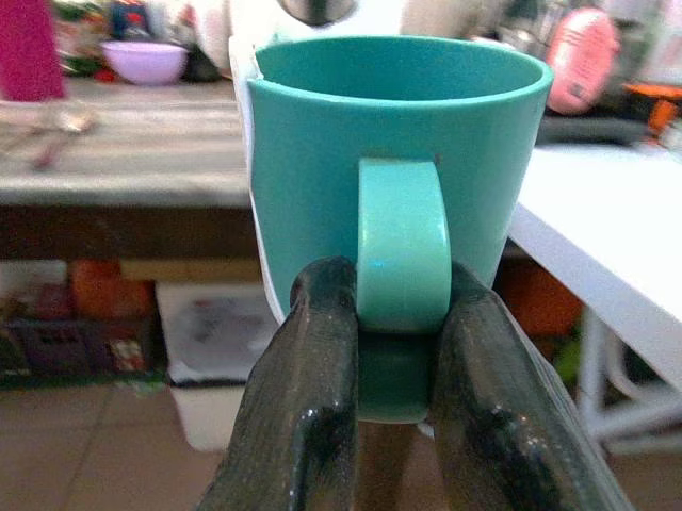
[request] How far back from the spot at pixel column 524, row 97 is the spot at pixel column 187, row 402 along the optical axis (centimetres)? Roughly is fine. Digits only.
[reply] 75
[request] How far back from the teal mug at column 395, row 160 is the spot at pixel column 271, row 28 along the optical axis (centimetres)? Roughly is fine. Digits only.
[reply] 67
[request] How far back from the spot at pixel column 259, row 208 is the spot at pixel column 337, row 75 along the optical axis (centimetres)? Roughly is fine. Digits only.
[reply] 3
[request] How far back from the spot at pixel column 99, row 162 is the spot at pixel column 114, row 315 along the optical axis (centimetres)? Roughly is fine. Digits only.
[reply] 55
